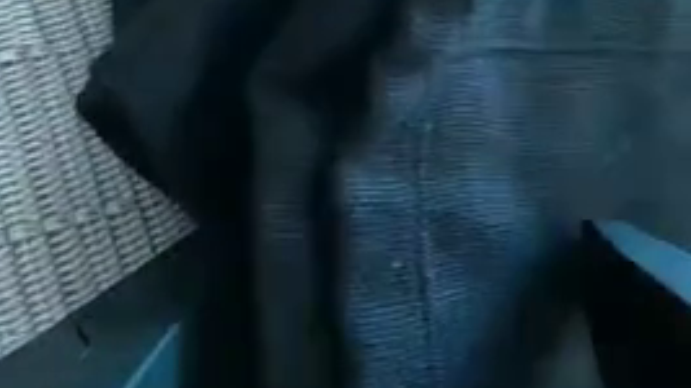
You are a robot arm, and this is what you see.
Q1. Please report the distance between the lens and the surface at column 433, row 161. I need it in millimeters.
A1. Somewhere near 103 mm.

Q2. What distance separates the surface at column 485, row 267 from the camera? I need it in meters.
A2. Roughly 0.105 m from the viewpoint.

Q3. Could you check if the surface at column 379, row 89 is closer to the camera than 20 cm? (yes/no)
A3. yes

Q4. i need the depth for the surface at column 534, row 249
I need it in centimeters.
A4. The surface at column 534, row 249 sits about 10.9 cm away.

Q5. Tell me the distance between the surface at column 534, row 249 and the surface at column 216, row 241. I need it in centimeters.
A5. It comes to 4.1 cm.

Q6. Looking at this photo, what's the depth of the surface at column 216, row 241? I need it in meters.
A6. About 0.095 m.

